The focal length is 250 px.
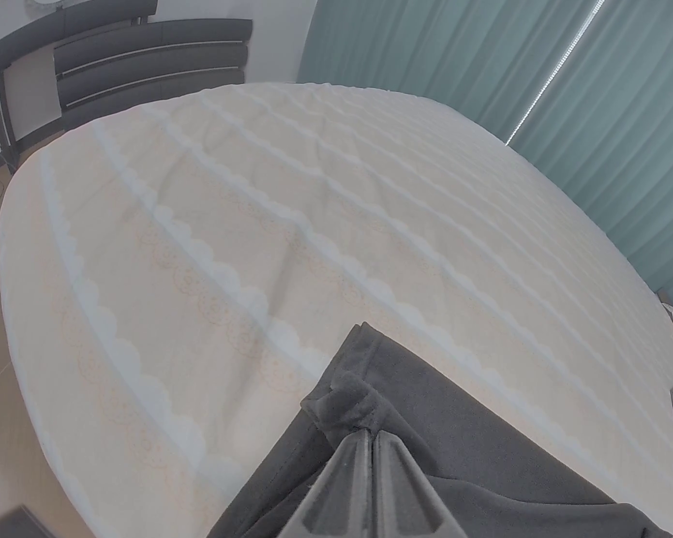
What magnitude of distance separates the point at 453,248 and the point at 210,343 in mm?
234

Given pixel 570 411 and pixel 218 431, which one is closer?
pixel 218 431

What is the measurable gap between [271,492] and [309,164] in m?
0.290

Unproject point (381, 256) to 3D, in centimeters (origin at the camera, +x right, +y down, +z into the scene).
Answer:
(3.7, -1.1, 21.0)

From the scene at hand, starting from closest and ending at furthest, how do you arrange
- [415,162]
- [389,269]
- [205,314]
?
[205,314], [389,269], [415,162]

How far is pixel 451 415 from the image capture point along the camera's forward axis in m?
0.129

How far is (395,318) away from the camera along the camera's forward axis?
0.173 m

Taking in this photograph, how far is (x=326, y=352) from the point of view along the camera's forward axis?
144mm

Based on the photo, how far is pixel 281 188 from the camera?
236 millimetres

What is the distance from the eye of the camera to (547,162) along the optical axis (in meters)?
1.057

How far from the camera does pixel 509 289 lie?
9.20 inches

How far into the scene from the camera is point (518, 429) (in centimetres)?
13.2

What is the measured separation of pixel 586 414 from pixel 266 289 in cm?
32.3

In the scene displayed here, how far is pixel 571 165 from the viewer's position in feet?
3.181

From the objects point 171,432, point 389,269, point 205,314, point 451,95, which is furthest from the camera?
point 451,95

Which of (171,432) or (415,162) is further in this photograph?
(415,162)

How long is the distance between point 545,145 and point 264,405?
5.422ft

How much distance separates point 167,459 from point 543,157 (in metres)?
1.707

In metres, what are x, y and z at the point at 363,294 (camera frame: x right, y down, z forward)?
(0.019, 0.018, 0.180)

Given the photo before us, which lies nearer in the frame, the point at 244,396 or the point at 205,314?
the point at 244,396

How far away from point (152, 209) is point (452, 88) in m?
1.662

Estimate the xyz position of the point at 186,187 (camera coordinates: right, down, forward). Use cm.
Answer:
(-13.3, -7.4, 20.8)

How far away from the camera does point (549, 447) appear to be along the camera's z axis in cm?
12.4
